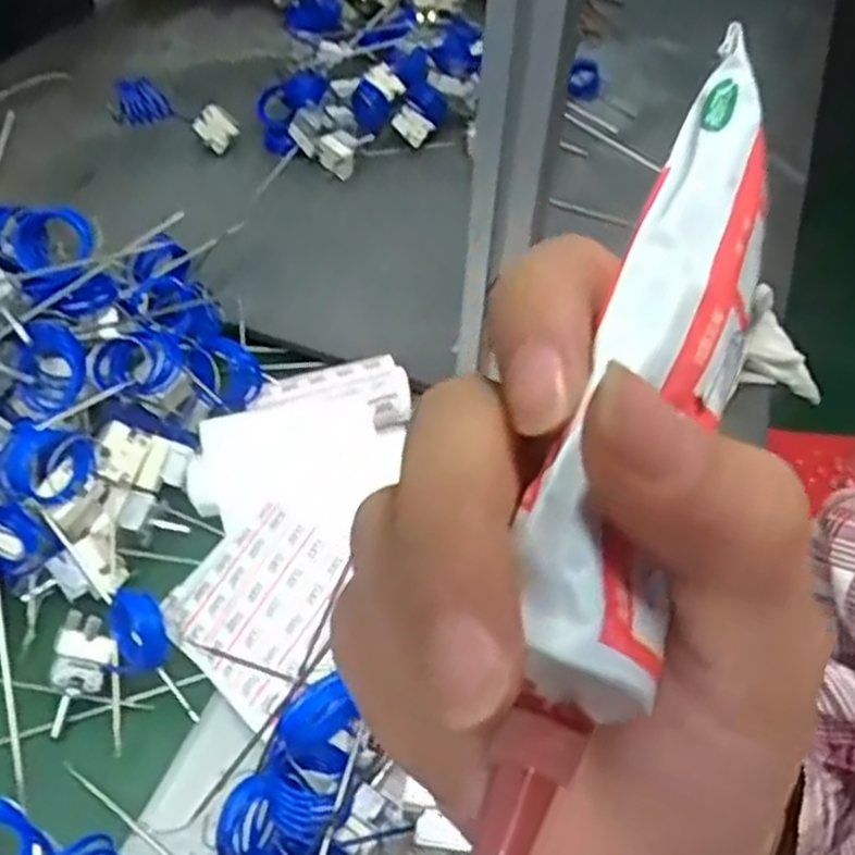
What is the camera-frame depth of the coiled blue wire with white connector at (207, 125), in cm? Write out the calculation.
Edge pixels: (115, 93), (239, 135)
Real size across the line of sight ≈ 12.6 cm
Size in pixels = √((239 - 115)² + (135 - 93)²) = 131 px
Focal length ≈ 850 px
Distance = focal length · real size / size in pixels = 850 · 12.6 / 131 = 81.8 cm
